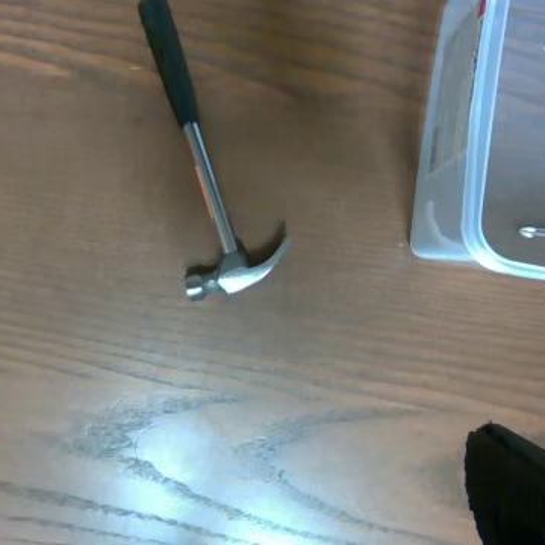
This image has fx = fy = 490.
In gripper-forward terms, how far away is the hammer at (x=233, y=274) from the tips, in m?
0.184 m
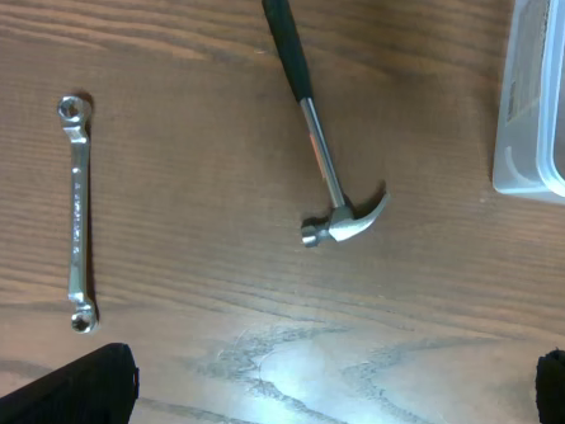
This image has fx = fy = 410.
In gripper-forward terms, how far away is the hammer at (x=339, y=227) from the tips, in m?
0.183 m
